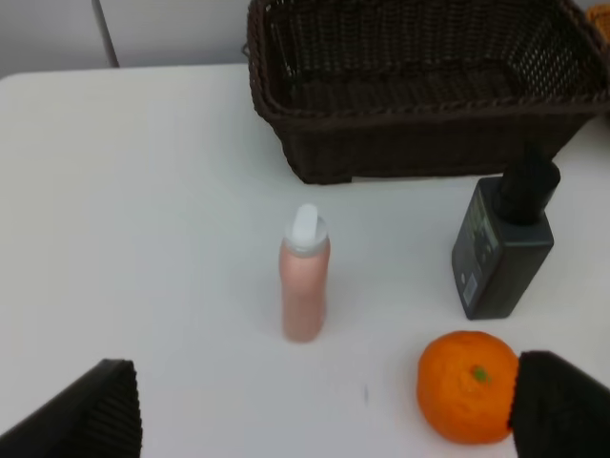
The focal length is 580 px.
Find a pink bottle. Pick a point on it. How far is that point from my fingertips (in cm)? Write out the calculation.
Where the fingertips would meet: at (324, 374), depth ≈ 12.4 cm
Pink bottle: at (305, 277), depth ≈ 35.7 cm
Forward = object depth - fingertip depth = 35.7 - 12.4 = 23.3 cm
Right of the fingertips ≈ -0.5 cm
Down from the fingertips ≈ -0.3 cm
Straight-line distance = √(forward² + right² + down²) = √(23.3² + (-0.5)² + (-0.3)²) = 23.3 cm
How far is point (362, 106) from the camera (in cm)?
57.4
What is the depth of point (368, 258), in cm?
46.9
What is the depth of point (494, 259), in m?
0.370
